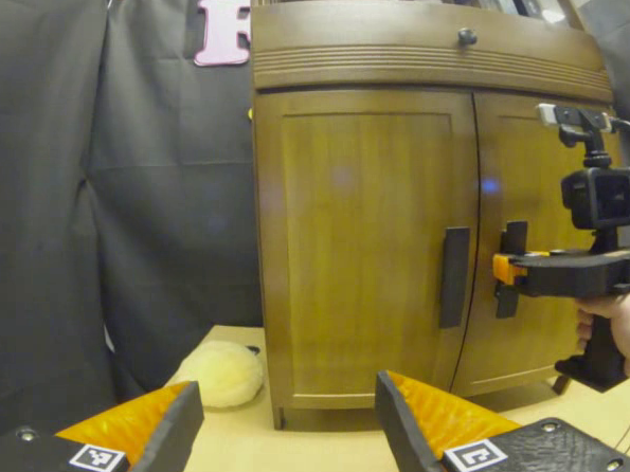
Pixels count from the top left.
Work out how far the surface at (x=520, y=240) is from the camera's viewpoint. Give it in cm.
about 41.8 cm
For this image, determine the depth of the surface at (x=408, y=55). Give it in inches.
about 15.3 in
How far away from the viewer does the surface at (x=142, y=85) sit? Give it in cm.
about 98.2 cm
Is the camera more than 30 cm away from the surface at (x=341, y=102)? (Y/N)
Y
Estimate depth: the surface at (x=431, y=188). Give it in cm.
about 43.3 cm
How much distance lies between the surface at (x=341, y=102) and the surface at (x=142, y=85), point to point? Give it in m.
about 0.956 m
